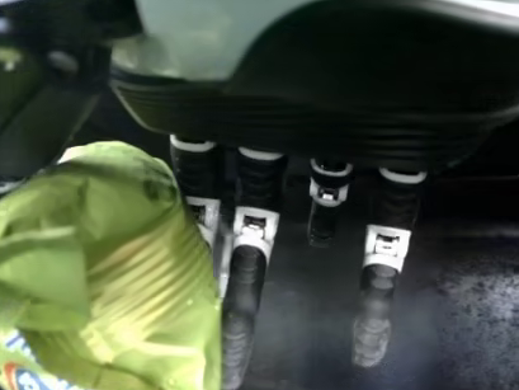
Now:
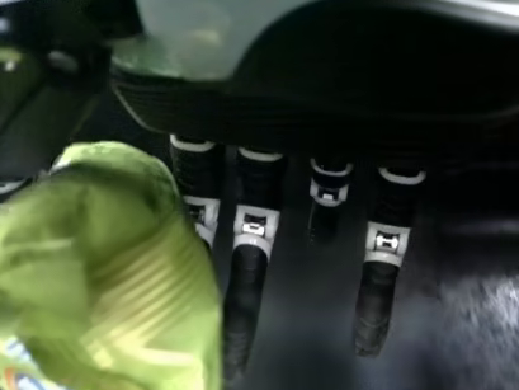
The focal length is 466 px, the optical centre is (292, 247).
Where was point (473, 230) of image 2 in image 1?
[474, 233]
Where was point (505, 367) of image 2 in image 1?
[500, 354]
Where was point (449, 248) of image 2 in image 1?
[453, 248]
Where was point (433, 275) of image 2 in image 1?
[433, 271]
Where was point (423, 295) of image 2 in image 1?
[424, 290]
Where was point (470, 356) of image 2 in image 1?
[469, 344]
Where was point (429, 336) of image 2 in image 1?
[434, 325]
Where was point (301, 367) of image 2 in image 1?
[322, 352]
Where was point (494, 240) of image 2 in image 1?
[492, 242]
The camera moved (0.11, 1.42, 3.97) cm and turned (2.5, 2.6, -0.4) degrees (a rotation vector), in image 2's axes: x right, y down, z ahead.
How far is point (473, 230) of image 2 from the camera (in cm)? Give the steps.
Same point in image 1: (474, 233)
Lens distortion: too large to triangulate
Depth by eye ~ 26.4 cm
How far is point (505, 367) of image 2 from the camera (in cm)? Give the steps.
Same point in image 1: (500, 354)
Lens distortion: too large to triangulate
Depth by eye ~ 23.7 cm
